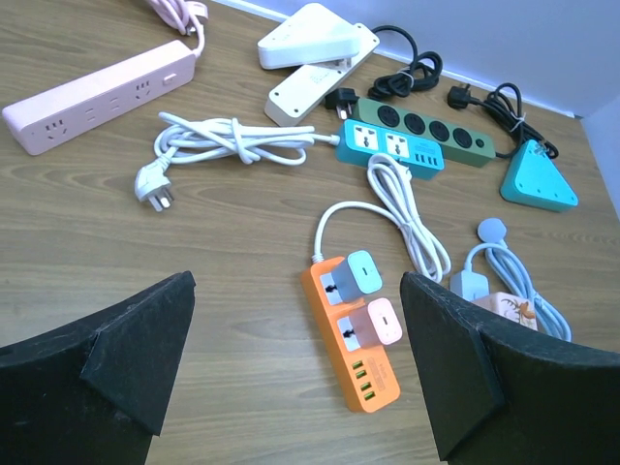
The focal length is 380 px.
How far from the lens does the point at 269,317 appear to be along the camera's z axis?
1.291ft

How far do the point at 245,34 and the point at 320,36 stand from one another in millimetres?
112

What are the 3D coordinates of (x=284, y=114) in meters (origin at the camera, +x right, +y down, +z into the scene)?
(-0.035, -0.153, 0.469)

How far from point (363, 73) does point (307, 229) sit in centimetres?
30.2

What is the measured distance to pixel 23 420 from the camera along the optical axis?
6.2 centimetres

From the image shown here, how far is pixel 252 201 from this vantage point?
0.436m

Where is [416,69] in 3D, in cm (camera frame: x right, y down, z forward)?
(17.3, -28.2, 63.0)

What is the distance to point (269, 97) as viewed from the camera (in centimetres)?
46.5

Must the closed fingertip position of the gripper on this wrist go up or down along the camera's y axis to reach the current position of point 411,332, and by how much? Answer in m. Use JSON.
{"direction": "down", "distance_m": 0.019}

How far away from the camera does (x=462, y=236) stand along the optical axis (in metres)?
0.547

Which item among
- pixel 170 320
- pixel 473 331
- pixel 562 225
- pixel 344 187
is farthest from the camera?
pixel 562 225

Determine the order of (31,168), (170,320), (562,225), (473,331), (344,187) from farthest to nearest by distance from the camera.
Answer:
(562,225) → (344,187) → (31,168) → (170,320) → (473,331)

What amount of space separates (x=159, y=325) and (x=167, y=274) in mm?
271

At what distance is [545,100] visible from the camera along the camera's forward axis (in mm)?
786

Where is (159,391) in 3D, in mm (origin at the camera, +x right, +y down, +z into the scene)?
(-47, 47, 116)

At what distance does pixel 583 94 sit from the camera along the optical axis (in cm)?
77.7

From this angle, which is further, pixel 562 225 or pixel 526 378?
pixel 562 225

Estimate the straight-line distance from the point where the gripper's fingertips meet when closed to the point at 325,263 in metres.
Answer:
0.257

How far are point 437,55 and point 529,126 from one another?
215 mm

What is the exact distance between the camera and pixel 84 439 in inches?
3.09

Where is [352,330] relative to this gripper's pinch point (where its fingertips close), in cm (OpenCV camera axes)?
(4.6, 7.9, 24.0)

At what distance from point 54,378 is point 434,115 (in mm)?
651

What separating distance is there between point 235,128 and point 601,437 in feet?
1.279

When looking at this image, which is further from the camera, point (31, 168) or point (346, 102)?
point (346, 102)

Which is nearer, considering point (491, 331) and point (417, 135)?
point (491, 331)

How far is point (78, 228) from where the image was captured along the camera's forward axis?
35.5 cm

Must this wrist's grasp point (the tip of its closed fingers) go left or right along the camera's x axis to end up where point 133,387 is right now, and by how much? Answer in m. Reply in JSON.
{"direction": "left", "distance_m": 0.042}
